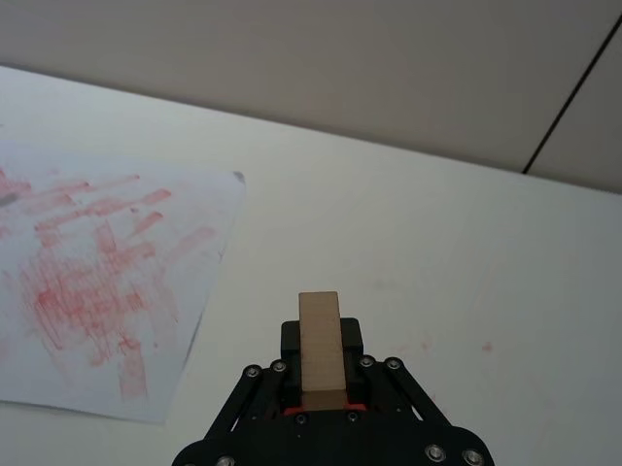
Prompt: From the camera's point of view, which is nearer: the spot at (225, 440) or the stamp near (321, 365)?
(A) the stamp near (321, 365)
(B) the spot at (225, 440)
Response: B

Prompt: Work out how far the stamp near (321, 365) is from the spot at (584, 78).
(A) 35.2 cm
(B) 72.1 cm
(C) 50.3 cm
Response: A

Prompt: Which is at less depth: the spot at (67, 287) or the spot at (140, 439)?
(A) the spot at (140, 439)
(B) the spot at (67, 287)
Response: A

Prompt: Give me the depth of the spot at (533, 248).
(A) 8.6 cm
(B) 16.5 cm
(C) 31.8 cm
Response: C

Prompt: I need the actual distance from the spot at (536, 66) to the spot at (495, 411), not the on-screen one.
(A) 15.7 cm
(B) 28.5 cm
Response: B

